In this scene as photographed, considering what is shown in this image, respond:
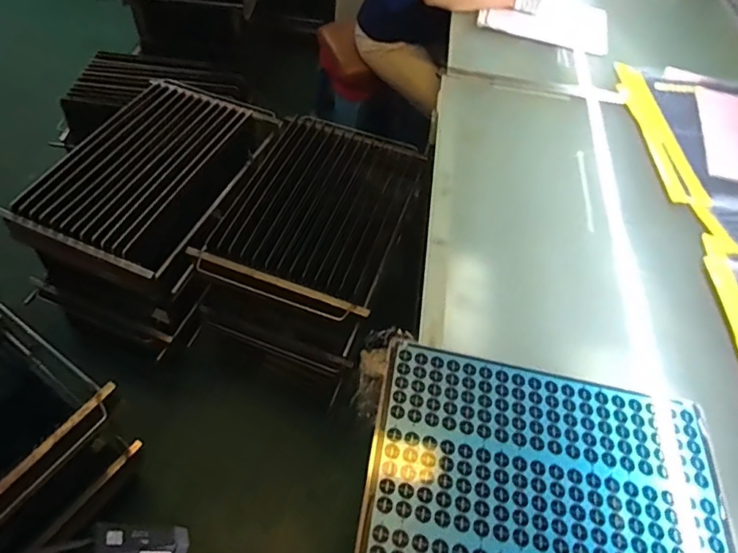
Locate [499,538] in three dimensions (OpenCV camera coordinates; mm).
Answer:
(140, 285, 623)

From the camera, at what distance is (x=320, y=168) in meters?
1.336

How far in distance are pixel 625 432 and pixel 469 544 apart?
0.256 metres

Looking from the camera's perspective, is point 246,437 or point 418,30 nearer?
point 246,437

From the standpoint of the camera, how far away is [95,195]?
119.9cm

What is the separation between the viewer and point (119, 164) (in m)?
1.271

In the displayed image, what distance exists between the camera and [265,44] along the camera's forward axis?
84.35 inches

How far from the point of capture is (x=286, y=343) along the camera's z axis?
1.440 metres

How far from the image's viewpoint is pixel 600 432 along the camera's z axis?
0.714 m

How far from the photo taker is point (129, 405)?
1341 mm

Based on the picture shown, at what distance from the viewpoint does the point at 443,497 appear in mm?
640

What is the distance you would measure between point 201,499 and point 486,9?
56.78 inches

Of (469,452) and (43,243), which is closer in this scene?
(469,452)

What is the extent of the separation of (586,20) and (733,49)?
0.424 metres

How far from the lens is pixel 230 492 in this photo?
54.36 inches

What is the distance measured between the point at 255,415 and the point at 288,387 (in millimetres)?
110

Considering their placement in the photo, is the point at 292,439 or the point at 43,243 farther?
the point at 292,439

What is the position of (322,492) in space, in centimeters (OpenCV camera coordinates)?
(-12.0, 53.0, 137.6)

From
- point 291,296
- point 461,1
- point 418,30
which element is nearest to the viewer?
point 291,296

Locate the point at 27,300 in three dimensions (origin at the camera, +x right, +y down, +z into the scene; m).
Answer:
(-0.910, 0.063, 1.391)

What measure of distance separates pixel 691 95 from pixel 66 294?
1.610 metres

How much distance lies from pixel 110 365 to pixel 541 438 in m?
1.109

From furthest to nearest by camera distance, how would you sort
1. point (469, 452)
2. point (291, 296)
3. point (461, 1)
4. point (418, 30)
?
point (418, 30)
point (461, 1)
point (291, 296)
point (469, 452)
